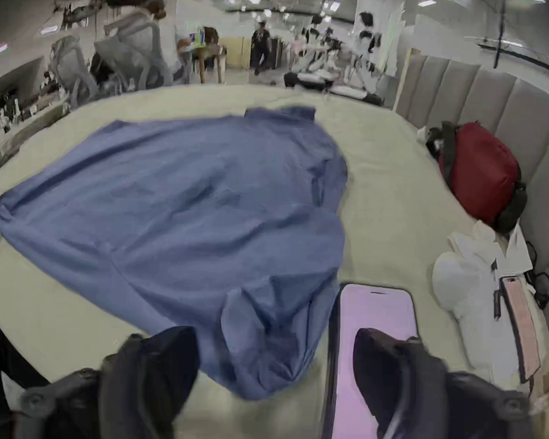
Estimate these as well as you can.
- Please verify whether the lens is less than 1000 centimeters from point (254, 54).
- yes
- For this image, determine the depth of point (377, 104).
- The depth is 230 centimeters.
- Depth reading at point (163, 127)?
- 39 centimeters from the camera.
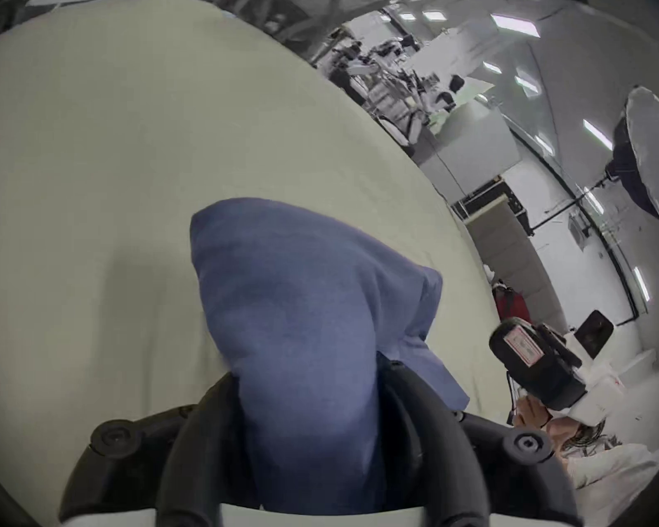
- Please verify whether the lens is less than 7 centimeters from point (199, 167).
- no
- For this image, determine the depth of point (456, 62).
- The depth is 363 centimeters.
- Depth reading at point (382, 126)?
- 261 centimeters from the camera.
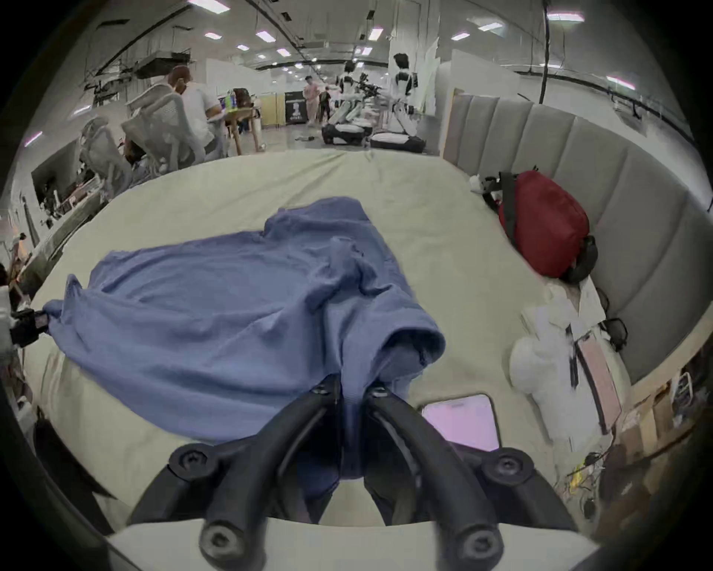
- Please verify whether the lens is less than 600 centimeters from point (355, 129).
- yes
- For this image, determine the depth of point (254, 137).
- The depth is 180 centimeters.
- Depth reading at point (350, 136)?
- 287 centimeters from the camera.
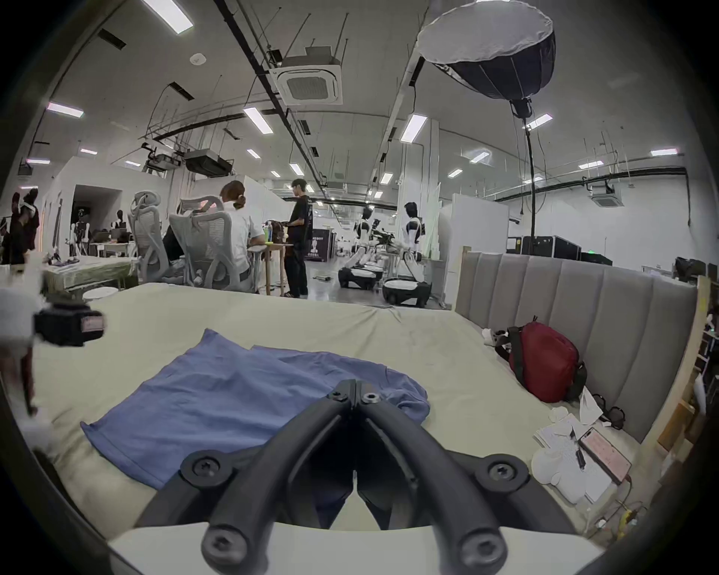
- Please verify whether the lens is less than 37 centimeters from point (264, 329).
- no
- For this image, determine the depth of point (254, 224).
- The depth is 156 centimeters.
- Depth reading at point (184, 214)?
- 96 centimeters from the camera.
